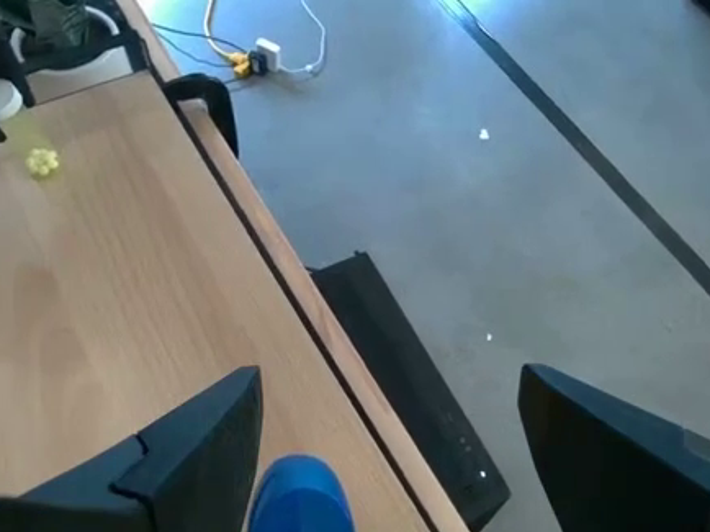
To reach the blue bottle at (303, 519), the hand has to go left.
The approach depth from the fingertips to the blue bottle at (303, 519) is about 5 cm.
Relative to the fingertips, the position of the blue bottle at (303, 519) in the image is lower.
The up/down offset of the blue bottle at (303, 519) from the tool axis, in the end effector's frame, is 9 cm down.
